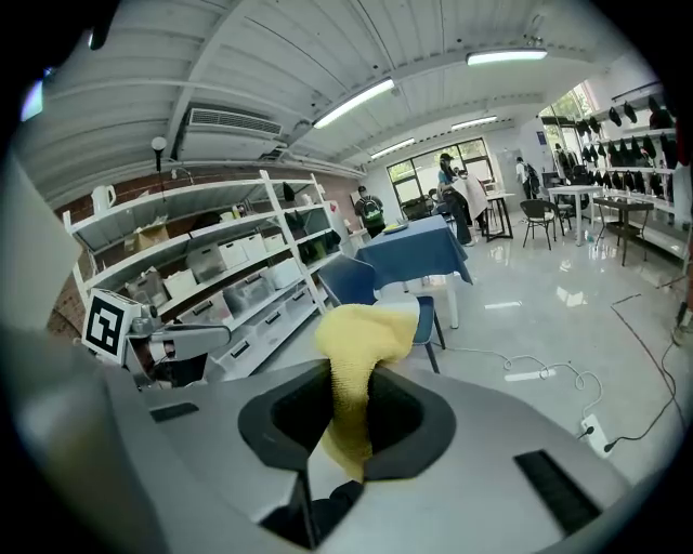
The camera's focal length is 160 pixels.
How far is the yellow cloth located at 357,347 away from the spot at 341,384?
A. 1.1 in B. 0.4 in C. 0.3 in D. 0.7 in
A
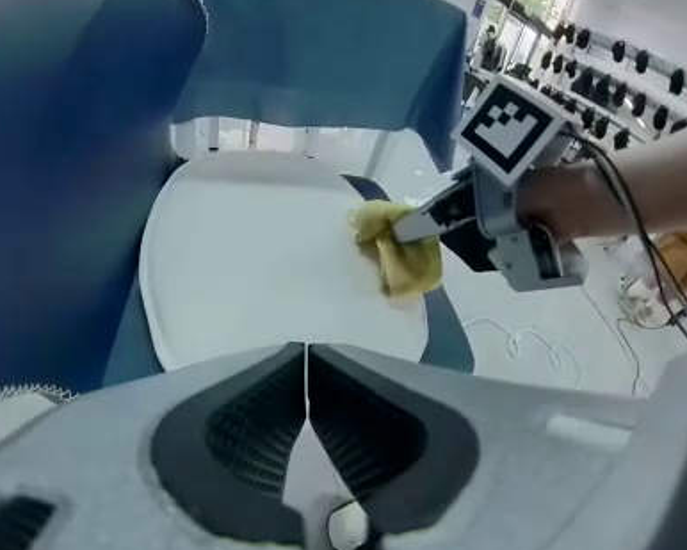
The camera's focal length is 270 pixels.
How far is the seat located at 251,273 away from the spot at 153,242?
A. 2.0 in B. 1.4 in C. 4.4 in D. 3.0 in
C
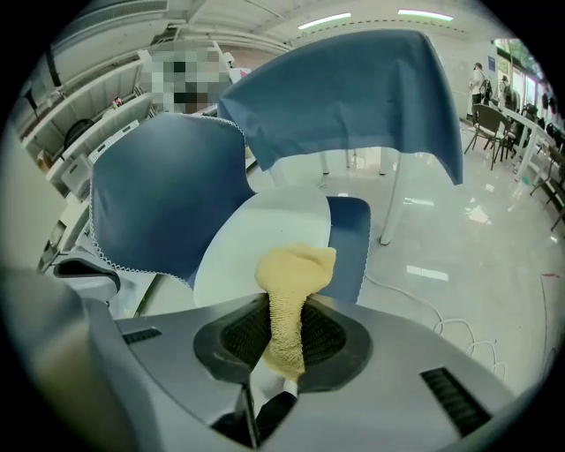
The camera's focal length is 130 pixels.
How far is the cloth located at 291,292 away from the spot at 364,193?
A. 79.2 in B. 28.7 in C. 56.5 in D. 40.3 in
D
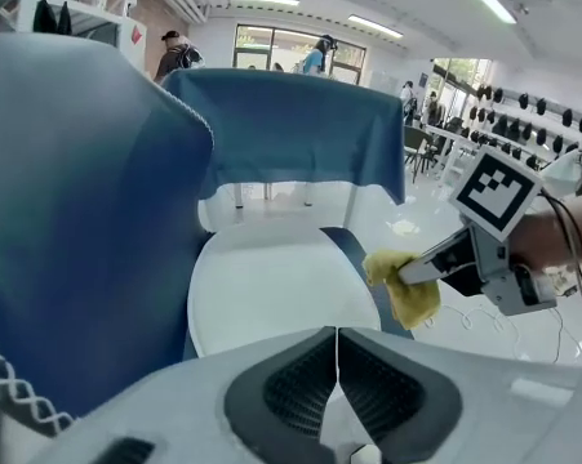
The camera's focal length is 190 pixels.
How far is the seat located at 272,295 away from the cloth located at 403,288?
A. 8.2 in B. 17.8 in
A
